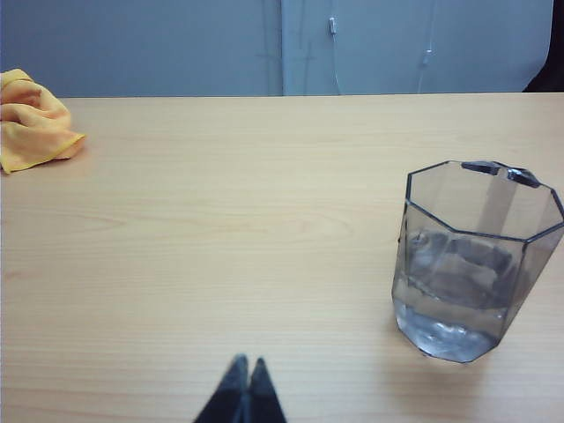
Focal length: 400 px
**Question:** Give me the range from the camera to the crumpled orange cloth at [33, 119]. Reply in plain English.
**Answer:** From the viewpoint of this photo, the crumpled orange cloth at [33, 119] is 47.6 centimetres away.

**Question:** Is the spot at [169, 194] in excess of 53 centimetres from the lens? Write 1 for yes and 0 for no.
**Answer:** 0

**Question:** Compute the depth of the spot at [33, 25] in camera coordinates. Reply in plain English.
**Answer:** The camera sees the spot at [33, 25] at a depth of 156.6 centimetres.

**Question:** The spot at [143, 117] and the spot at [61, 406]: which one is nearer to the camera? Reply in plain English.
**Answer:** Comparing the spot at [143, 117] with the spot at [61, 406], the nearer to the camera is the spot at [61, 406].

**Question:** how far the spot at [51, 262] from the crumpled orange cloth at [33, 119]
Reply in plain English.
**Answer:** The segment joining the spot at [51, 262] and the crumpled orange cloth at [33, 119] has a length of 23.4 centimetres.

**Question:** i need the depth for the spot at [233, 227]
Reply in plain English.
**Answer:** Along the camera's viewing axis, the spot at [233, 227] is 36.8 centimetres out.

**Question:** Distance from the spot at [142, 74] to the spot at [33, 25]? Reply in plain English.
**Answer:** distance from the spot at [33, 25] to the spot at [142, 74] is roughly 43.3 centimetres

